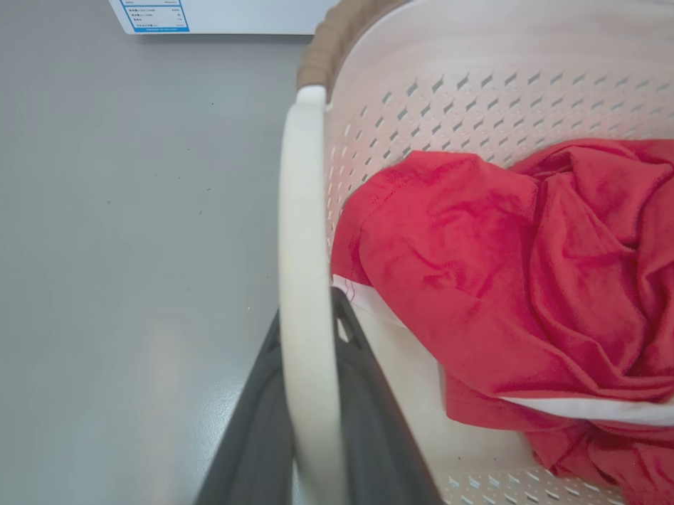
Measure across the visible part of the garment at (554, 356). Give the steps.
Actual size ≈ 18.6 cm
Opposite edges: (554, 146), (554, 471)
Apparent size = 471 − 146 = 325 px
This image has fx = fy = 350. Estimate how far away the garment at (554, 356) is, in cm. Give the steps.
Depth = focal length × actual size ÷ apparent size = 350 × 18.6 ÷ 325 = 20.0 cm
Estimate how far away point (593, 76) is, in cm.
16.3
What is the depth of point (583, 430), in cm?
17.5
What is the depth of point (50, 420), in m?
0.213
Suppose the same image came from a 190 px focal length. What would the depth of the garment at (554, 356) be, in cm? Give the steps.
Depth = focal length × actual size ÷ apparent size = 190 × 18.6 ÷ 325 = 10.9 cm
